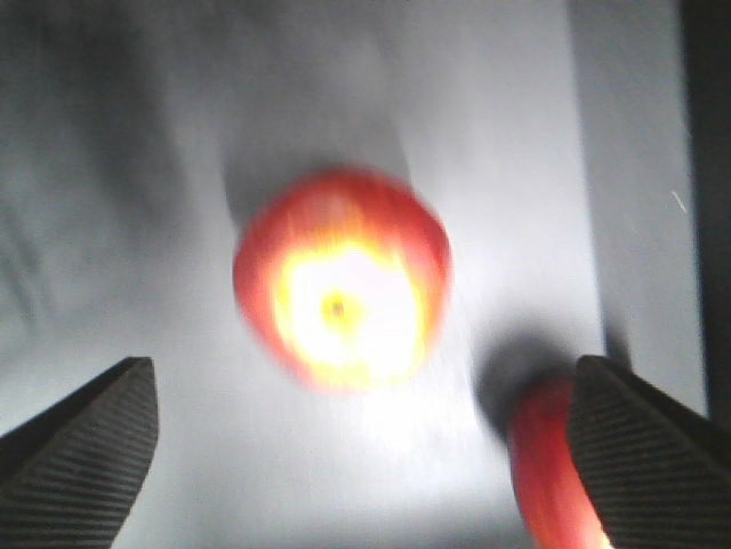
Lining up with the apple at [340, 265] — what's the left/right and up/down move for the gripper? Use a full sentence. In the plane perpendicular to the gripper's axis, the tool must move to align with the apple at [340, 265] by 7 mm left and 10 mm up.
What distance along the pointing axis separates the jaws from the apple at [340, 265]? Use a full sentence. The along-axis distance from the fingertips to the apple at [340, 265] works out to 55 mm.
